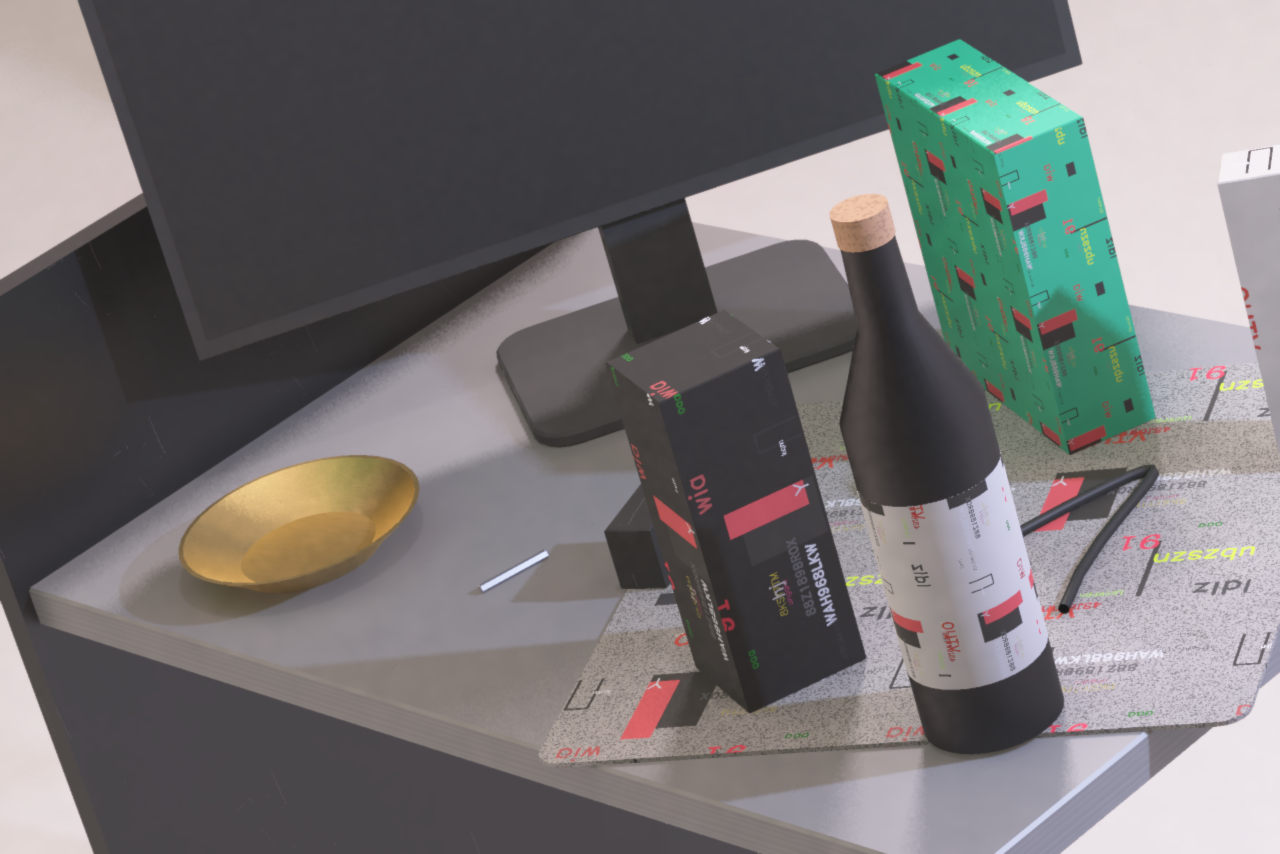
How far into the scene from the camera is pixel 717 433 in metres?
2.55

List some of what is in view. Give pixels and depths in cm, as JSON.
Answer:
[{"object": "plate", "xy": [300, 524], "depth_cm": 295.7}, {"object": "box", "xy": [737, 509], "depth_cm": 257.1}]

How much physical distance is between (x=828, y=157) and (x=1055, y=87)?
24.2cm

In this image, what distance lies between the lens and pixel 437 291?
3176 millimetres

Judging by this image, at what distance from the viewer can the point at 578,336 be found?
3076 mm

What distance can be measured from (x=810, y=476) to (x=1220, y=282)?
6.351ft

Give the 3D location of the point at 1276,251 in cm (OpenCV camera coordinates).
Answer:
(34.5, -9.5, 263.2)

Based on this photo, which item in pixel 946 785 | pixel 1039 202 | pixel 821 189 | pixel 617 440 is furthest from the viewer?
pixel 821 189

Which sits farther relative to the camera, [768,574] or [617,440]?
[617,440]

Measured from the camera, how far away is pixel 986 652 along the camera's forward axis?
2.49 m

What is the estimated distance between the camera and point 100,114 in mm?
5583

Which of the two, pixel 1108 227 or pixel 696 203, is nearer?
pixel 1108 227

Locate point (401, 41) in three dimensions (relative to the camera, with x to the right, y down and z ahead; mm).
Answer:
(-143, -232, 2921)

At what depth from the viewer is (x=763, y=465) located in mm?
2569

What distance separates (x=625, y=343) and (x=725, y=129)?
0.514 ft

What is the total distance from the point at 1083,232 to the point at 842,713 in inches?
12.98

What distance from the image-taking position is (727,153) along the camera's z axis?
3.00 m

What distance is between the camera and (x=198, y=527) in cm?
294.8
